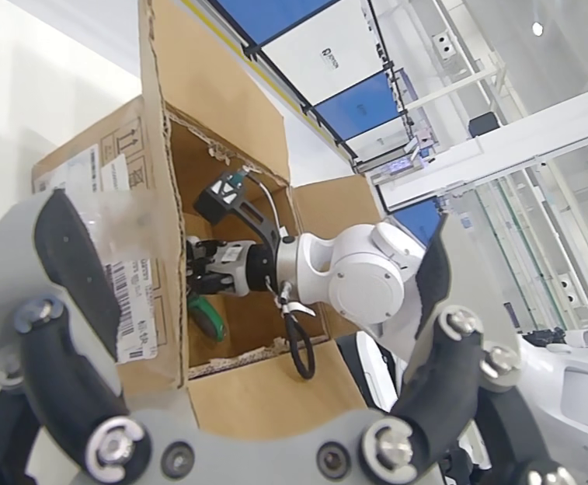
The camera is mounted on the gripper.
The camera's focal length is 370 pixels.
What depth does the camera see the green handle at pixel 207,322 at? Round it. Reply in plain English. Close to 0.5 metres.
Estimate how far from the lens the box at pixel 234,137 is. Round it. Reply in plain English. Close to 0.4 metres.
Compared with pixel 8,30, is pixel 430,80 farther from the camera? Write 1 for yes and 0 for no. 1
Please tell me the depth of pixel 516,68 as seen from the camera. Round it. Reply in plain English. The camera is 5.4 metres from pixel 516,68.
How far away does pixel 485,5 sit from the point where this was shot? Round it. Reply in plain English. Pixel 485,5 sits about 5.4 metres away.
Estimate the distance between the camera and pixel 260,26. Round it. Reply in plain English. That's 2.8 metres.
Are the camera and pixel 460,112 less than 2 metres apart? Write 1 for yes and 0 for no. 0
